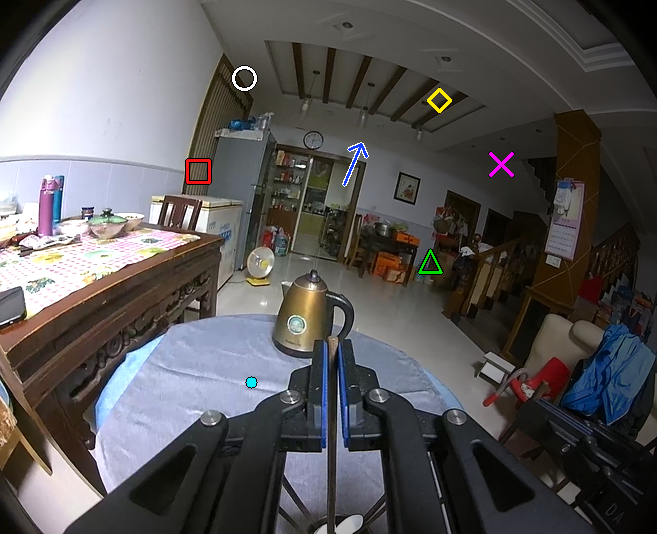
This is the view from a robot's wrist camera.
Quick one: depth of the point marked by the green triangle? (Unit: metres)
The depth is 4.98m.
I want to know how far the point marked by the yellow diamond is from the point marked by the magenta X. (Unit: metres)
About 2.74m.
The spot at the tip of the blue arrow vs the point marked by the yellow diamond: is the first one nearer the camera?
No
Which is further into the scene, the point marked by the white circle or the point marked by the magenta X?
Probably the point marked by the magenta X.
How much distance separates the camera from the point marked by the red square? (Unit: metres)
I'd estimate 2.40m.
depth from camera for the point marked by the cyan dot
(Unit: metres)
Its depth is about 0.53m.
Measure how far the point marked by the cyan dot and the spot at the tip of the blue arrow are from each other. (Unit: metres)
It comes to 4.79m.
